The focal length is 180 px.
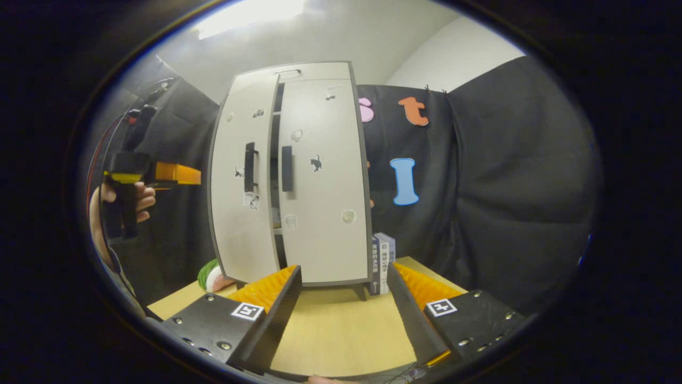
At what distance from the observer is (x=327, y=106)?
49.0 cm

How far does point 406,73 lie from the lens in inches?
55.10

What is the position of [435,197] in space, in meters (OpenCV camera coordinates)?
(0.569, 0.006, 0.934)

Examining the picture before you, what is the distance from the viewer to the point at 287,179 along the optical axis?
441 millimetres

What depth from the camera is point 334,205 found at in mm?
473

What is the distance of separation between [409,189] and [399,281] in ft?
2.987

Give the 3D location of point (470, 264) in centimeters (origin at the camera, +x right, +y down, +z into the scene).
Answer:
(85.6, 51.4, 81.1)

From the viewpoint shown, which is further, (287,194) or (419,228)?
(419,228)

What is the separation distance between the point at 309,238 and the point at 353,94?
0.558 meters

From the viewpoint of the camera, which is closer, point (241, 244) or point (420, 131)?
point (241, 244)

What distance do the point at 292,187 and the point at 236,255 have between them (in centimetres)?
28.3

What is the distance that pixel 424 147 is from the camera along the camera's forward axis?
948 mm

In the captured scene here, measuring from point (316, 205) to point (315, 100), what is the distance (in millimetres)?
397

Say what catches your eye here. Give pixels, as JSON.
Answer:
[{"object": "table", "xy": [341, 330]}]

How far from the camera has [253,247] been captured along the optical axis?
371 mm

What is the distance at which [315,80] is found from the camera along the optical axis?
0.499 m

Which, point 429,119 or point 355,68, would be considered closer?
point 429,119

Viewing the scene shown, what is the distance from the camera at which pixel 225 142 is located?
0.411m
